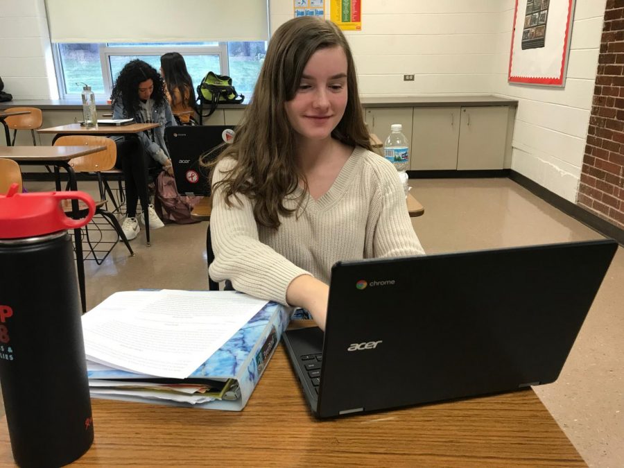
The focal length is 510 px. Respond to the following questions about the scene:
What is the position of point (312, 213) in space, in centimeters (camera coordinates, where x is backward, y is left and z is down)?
(-113, 0, -5)

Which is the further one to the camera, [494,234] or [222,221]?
[494,234]

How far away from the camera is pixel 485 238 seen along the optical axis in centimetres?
339

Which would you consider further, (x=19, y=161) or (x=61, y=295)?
(x=19, y=161)

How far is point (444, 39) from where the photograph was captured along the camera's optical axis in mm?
5246

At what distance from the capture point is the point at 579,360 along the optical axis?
1959 millimetres

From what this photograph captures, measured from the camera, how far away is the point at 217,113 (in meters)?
4.98

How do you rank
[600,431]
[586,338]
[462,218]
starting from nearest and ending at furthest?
[600,431]
[586,338]
[462,218]

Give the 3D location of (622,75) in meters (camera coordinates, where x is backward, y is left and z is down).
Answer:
(-3.22, -1.98, -1.01)

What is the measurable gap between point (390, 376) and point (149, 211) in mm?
3446

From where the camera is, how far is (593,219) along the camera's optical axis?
3607 mm

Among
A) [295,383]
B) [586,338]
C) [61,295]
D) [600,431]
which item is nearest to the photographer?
[61,295]

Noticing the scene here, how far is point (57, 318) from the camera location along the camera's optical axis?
0.44 meters

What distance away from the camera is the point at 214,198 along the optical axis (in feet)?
3.59

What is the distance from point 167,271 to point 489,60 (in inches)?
164

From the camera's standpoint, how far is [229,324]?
2.36 feet

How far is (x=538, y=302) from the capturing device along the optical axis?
528 mm

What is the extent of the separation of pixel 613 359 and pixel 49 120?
16.8ft

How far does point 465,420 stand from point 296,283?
344mm

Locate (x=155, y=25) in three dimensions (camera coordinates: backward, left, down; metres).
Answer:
(-5.12, 1.58, -2.11)

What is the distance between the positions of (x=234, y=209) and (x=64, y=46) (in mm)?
5339

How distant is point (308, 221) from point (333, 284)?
69cm

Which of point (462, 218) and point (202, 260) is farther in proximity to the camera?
point (462, 218)
